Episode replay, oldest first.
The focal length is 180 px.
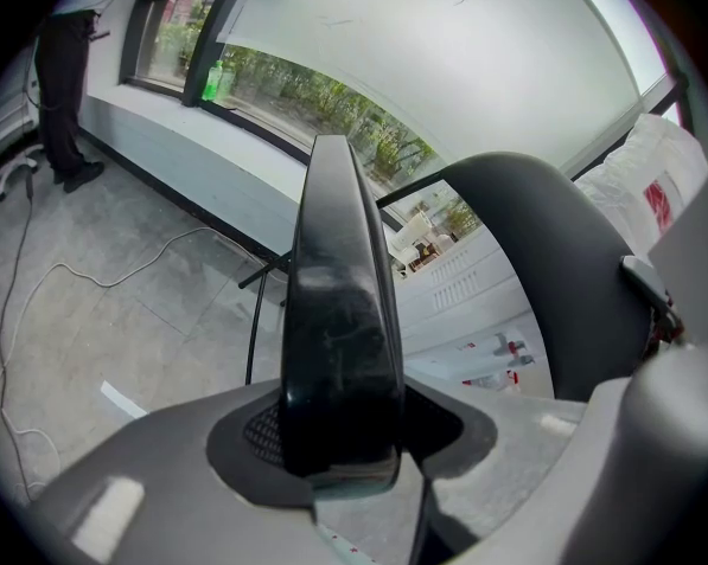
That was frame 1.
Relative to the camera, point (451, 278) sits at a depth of 0.409 m.
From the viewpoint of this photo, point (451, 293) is 0.389 m away.
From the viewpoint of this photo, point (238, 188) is 0.538 m away.
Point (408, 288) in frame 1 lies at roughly 0.546 m from the camera.
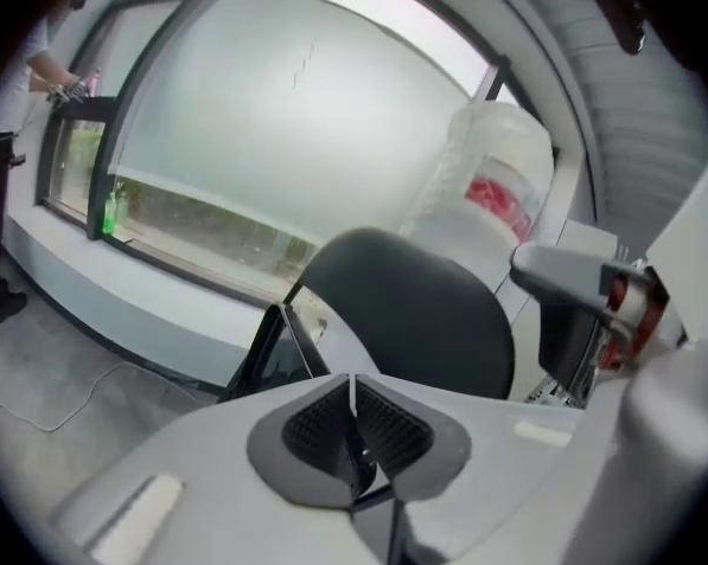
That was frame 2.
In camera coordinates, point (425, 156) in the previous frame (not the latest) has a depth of 0.660 m.
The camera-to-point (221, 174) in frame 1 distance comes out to 0.499 m.
